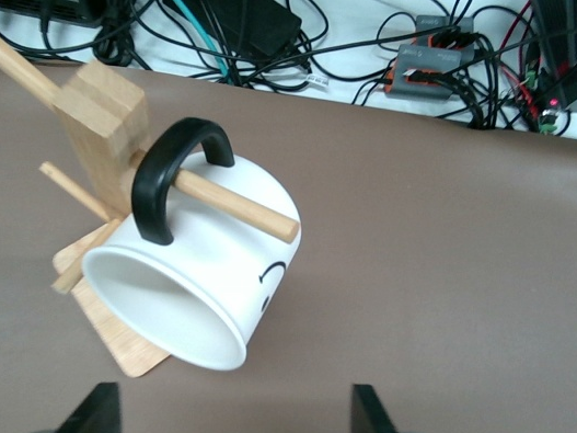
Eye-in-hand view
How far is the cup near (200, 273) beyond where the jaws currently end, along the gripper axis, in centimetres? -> 2.6
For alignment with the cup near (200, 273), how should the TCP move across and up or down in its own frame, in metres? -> 0.016 to the left, 0.049 up
